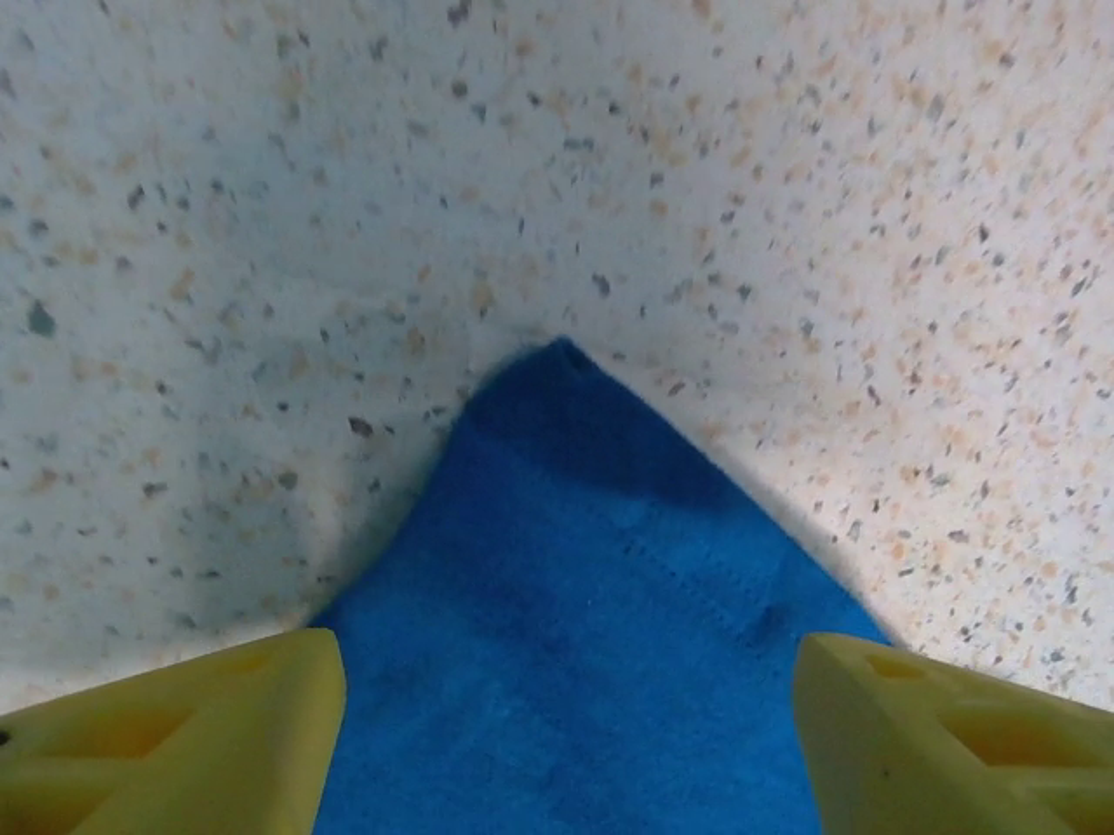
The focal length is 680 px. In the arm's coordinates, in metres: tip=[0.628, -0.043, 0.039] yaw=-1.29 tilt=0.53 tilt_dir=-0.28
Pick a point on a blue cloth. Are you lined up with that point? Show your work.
Blue cloth: pixel (570, 635)
Spot straight below the gripper: (535, 624)
Offset right in the image ≈ 0.005 m
Offset up in the image ≈ -0.003 m
Image right, in the arm's axes = (cos(yaw), sin(yaw)) = (cos(-1.29), sin(-1.29)) = (0.277, -0.961)
Image up, in the arm's axes = (-sin(yaw), cos(yaw)) = (0.961, 0.277)
Move = offset right × image right + offset up × image up = 0.005 × (0.277, -0.961) + (-0.003) × (0.961, 0.277) = (-0.001, -0.006) m
Target = tip + move = (0.628, -0.043) + (-0.001, -0.006) = (0.627, -0.049) m
Length of the move = √((-0.001)² + (-0.006)²) = 0.006 m
Lined up (within 0.02 m)? 0.006 < 0.02, so yes
